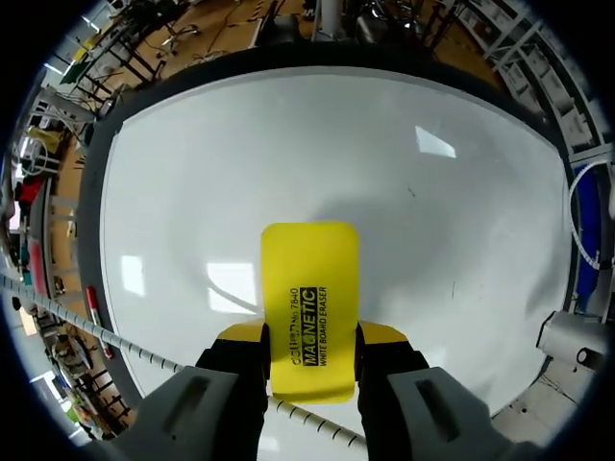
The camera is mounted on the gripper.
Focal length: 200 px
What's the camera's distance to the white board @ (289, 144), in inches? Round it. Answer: 6
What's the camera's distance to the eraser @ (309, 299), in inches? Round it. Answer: 4
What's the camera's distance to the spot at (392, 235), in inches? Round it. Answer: 6
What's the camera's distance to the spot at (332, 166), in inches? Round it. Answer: 6
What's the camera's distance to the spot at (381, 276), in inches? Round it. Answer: 6
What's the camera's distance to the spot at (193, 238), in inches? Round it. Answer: 7
